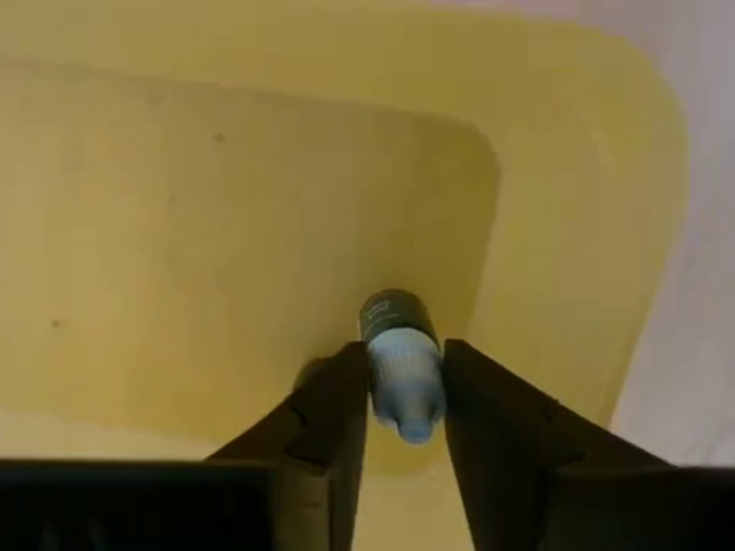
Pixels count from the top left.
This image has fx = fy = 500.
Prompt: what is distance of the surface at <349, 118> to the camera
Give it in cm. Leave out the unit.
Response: 12.6

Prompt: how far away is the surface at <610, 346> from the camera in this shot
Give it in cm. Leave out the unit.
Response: 13.5

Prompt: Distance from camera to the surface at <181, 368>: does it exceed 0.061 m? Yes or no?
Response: yes

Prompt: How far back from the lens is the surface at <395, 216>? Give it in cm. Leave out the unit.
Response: 13.1

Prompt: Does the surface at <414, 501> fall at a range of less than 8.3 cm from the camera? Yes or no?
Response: no

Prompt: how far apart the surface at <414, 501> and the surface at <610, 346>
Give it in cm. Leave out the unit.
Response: 7.3

